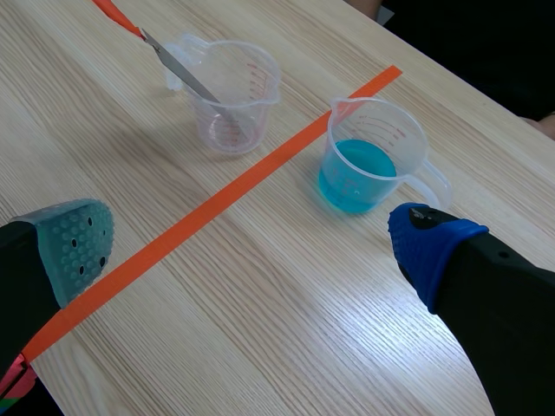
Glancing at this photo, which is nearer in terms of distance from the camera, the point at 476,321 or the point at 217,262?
the point at 476,321

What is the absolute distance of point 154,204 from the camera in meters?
0.339

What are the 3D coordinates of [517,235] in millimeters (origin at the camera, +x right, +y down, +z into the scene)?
(265, 33, 378)

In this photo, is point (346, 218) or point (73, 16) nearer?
point (346, 218)

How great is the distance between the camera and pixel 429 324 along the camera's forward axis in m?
0.318

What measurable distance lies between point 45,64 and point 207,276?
334 mm

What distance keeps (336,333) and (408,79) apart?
367 millimetres

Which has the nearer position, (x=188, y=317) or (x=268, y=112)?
(x=188, y=317)

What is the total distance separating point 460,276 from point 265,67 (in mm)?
310

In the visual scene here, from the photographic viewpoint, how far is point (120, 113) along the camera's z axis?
0.385 meters

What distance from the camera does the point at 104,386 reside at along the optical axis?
0.261 meters

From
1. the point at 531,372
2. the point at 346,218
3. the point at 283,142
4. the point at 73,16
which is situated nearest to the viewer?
the point at 531,372

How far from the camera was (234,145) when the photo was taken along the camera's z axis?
1.190 ft

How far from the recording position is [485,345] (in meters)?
0.076

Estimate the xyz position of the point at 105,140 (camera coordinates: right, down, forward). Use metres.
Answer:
(-0.193, -0.071, 0.366)

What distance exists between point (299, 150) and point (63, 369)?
30.2 cm

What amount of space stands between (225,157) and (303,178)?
89mm

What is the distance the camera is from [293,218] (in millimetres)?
351

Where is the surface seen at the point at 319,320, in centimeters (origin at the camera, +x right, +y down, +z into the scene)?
(3.3, 10.3, 30.7)

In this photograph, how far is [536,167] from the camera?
0.431 metres

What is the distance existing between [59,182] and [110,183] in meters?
0.049

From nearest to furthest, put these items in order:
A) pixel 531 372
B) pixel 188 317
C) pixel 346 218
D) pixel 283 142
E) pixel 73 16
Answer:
1. pixel 531 372
2. pixel 188 317
3. pixel 346 218
4. pixel 283 142
5. pixel 73 16

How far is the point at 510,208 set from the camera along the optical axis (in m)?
0.394
